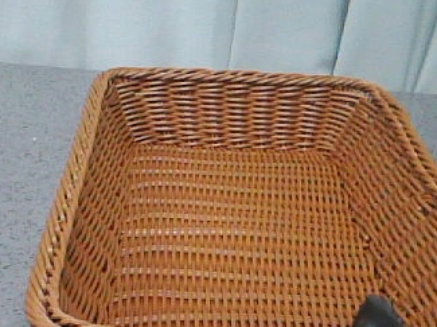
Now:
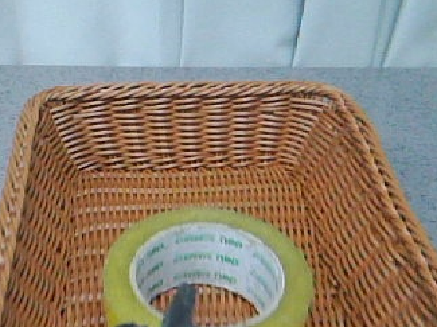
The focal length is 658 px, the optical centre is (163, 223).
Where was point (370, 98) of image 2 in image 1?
hidden
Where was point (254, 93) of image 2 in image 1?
[298, 83]
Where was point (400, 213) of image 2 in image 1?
[428, 171]
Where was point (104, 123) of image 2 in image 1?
[162, 101]
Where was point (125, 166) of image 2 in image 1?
[177, 142]
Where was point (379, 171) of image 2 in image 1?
[411, 142]
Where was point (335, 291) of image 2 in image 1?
[367, 244]
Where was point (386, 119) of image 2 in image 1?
[417, 129]
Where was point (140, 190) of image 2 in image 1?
[190, 160]
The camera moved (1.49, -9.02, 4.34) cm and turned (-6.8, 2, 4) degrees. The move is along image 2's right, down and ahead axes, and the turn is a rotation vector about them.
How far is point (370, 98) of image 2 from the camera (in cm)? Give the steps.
Same point in image 1: hidden, so can't triangulate
Depth ≈ 62.6 cm
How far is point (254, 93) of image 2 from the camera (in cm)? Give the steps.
Same point in image 1: (298, 83)
Lens distortion: small
With the camera's turn undone = (298, 83) rotated by (6.8, -2, -4) degrees = (265, -9)
Parallax in y = -9 - 93 = -102 px
Pixels from centre = -9 - 223 = -232 px
Depth = (focal length × move down - pixels from centre × move ahead) / parallax = (658 × (-9.02) - (-232) × 4.34) / (-102) = (-5935.16 - (-1006.88)) / (-102) = -4928.28 / (-102) = 48.3 cm
